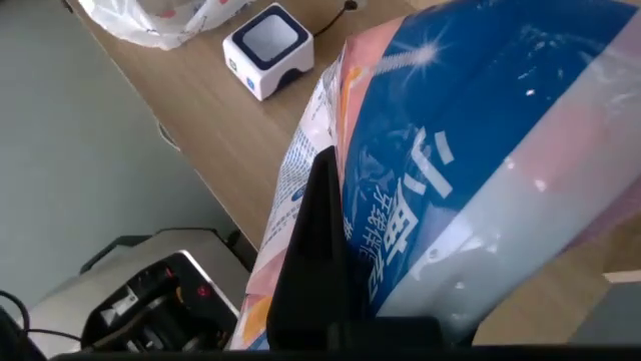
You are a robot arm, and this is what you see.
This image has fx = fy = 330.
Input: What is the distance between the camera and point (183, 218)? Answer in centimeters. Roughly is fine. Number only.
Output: 111
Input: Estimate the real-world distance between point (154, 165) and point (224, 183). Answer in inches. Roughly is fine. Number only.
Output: 34
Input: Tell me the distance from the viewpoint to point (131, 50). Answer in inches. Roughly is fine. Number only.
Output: 21
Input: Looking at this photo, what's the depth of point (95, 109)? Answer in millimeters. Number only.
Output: 1284
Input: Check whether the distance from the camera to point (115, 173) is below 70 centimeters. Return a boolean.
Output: false
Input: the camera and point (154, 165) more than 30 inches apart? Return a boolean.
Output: true
